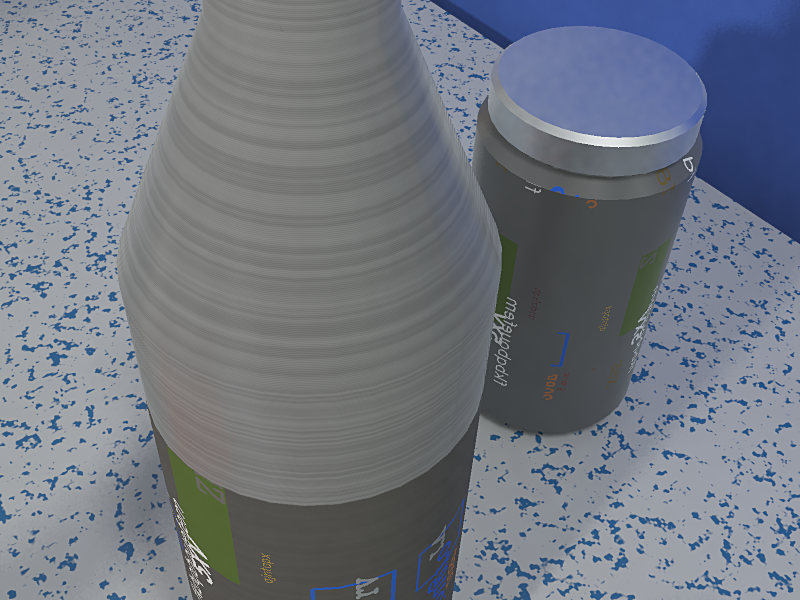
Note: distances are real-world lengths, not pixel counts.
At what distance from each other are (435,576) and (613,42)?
193 mm

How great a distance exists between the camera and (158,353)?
0.176 m

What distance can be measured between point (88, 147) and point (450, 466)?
37.6cm

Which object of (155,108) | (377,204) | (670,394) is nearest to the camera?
(377,204)

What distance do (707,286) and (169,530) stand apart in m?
0.268

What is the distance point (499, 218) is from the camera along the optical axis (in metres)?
0.328

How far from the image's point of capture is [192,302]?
16.6 cm

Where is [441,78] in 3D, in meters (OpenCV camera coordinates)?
(0.025, -0.132, 0.579)

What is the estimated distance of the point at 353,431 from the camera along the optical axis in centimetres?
17.7

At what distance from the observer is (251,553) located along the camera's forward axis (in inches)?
8.23

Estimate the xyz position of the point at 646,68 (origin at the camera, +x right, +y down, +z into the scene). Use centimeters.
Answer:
(8.2, -7.7, 32.1)

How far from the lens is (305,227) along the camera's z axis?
6.15 inches

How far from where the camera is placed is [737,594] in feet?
1.139

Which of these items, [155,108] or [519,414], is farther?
[155,108]

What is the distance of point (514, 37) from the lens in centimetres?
63.3

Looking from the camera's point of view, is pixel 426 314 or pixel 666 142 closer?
pixel 426 314

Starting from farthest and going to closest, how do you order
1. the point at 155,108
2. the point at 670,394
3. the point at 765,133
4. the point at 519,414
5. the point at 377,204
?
the point at 155,108 > the point at 765,133 > the point at 670,394 > the point at 519,414 > the point at 377,204

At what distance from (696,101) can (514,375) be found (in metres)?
0.121

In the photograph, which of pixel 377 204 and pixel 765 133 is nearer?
pixel 377 204

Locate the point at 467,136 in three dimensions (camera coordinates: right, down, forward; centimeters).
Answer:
(3.7, -9.1, 53.8)

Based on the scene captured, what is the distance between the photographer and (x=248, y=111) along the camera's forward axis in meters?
0.150

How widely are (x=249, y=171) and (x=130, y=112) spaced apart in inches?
16.44

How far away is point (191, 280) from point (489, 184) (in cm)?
17.7
